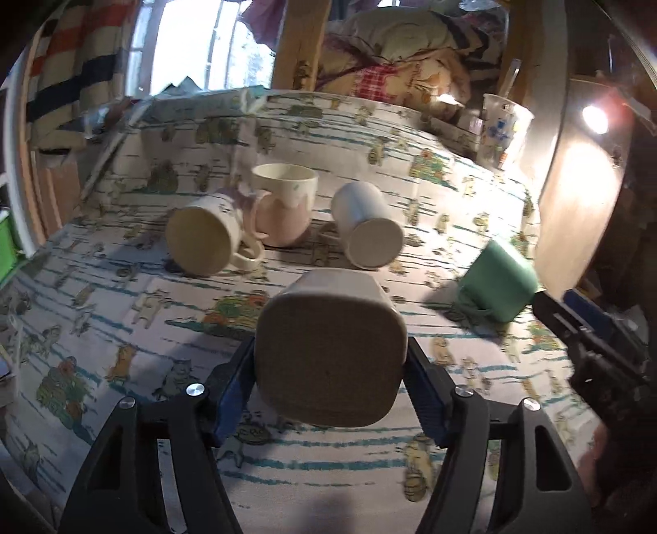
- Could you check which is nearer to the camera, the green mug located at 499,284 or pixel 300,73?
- That's the green mug located at 499,284.
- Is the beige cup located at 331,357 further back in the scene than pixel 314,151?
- no
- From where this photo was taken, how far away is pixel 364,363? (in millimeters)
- 93 millimeters from the camera.
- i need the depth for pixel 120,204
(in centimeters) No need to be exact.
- Looks like 36 centimeters.
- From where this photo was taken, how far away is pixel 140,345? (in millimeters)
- Looks like 166 millimeters.
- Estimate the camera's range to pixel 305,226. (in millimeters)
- Roughly 311 millimeters.
